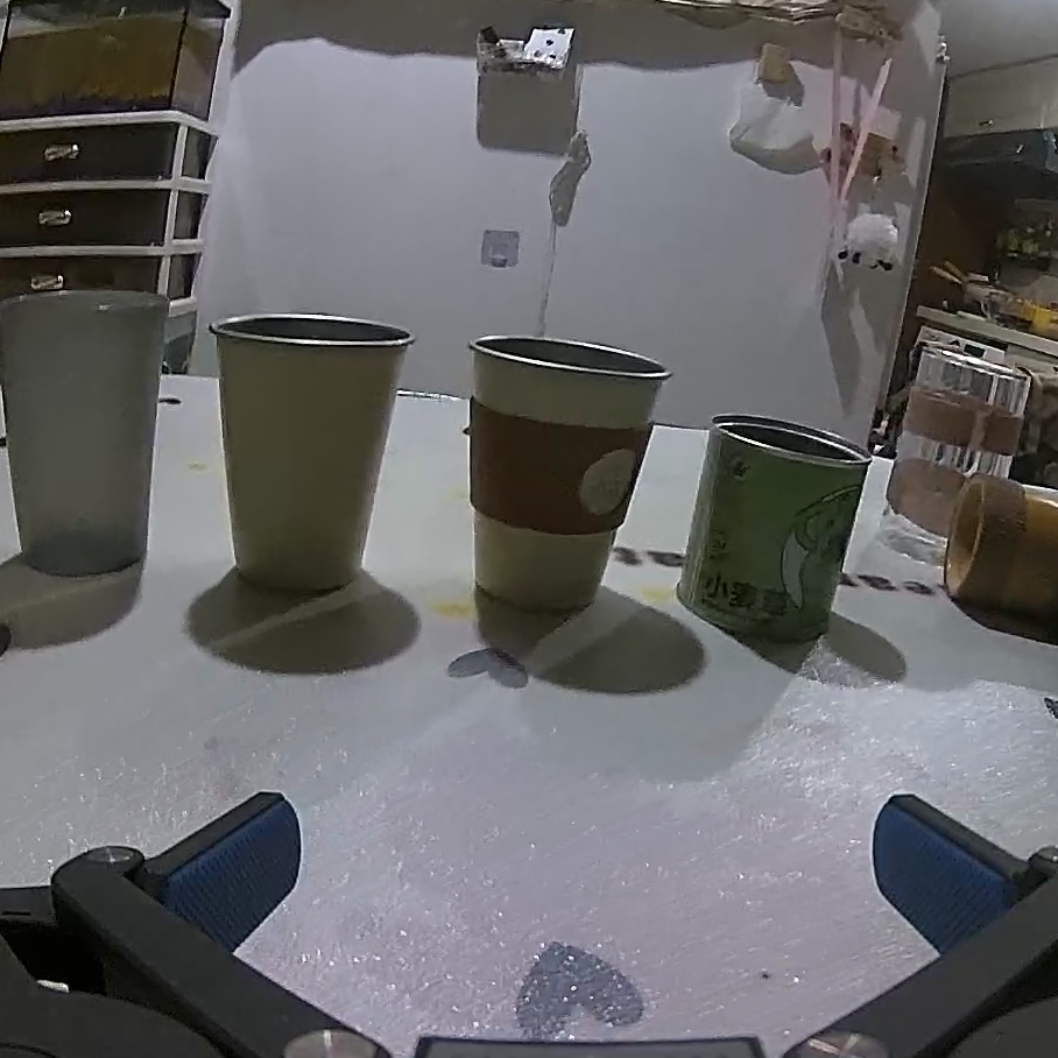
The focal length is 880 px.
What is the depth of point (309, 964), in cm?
16.1
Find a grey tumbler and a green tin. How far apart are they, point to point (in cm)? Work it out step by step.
Grey tumbler: pixel (79, 355), depth ≈ 26.7 cm
Green tin: pixel (778, 487), depth ≈ 32.3 cm
Difference in the image plane ≈ 25.9 cm
Depth difference = 32.3 − 26.7 = 5.6 cm
Straight-line distance = √(difference in the image plane² + depth difference²) = √(25.9² + 5.6²) = 26.5 cm
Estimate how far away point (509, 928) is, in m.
0.18
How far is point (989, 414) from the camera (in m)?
0.44
